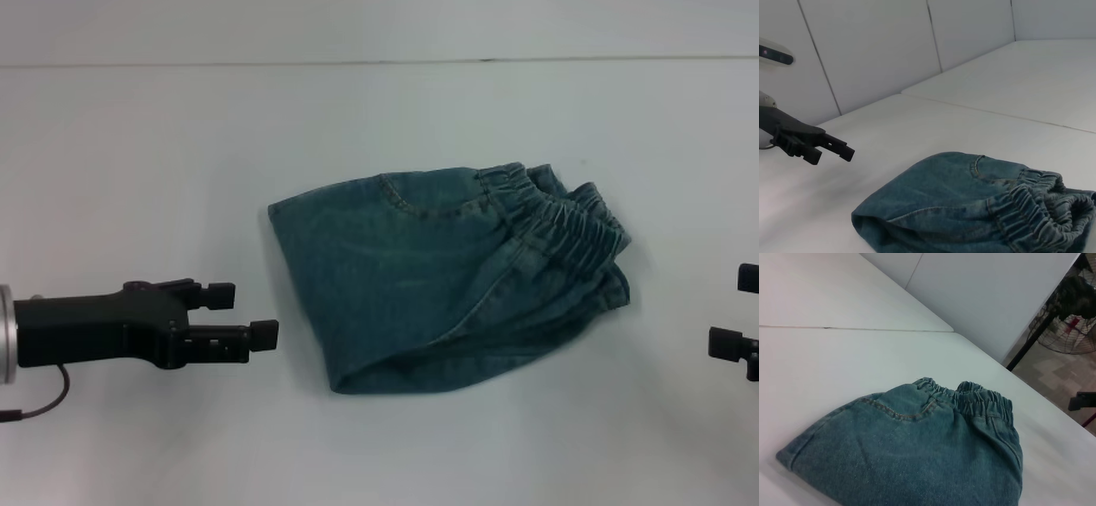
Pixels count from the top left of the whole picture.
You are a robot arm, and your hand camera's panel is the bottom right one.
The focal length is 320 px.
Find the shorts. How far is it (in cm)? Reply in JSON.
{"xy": [912, 453], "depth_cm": 30.6}
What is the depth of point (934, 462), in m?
0.307
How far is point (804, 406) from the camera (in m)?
0.337
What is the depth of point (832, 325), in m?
0.529
